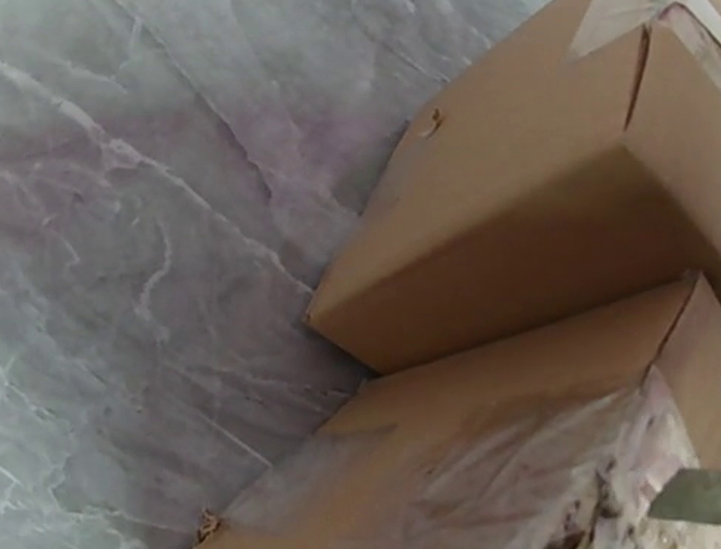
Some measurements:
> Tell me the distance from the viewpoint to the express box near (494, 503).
0.109 metres.
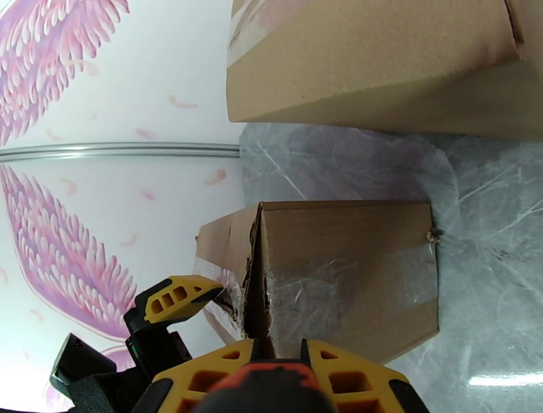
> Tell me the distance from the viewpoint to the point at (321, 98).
0.110 metres.
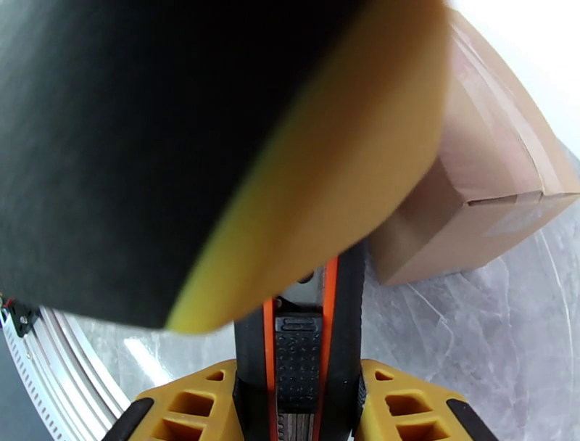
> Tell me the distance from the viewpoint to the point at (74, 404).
0.229 metres.
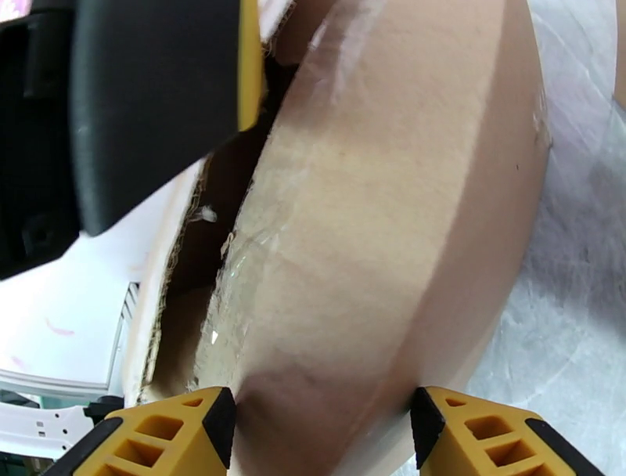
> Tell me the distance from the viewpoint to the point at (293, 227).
0.088 metres.
